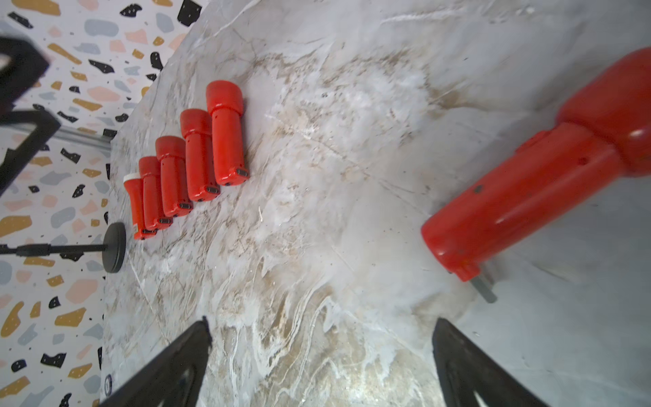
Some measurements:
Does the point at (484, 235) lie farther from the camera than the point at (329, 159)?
Nope
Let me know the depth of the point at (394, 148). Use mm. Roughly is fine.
188 millimeters
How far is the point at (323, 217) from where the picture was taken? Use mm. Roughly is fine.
222 millimeters
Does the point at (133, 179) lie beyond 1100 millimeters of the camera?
Nope
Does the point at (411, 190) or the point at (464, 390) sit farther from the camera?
The point at (411, 190)
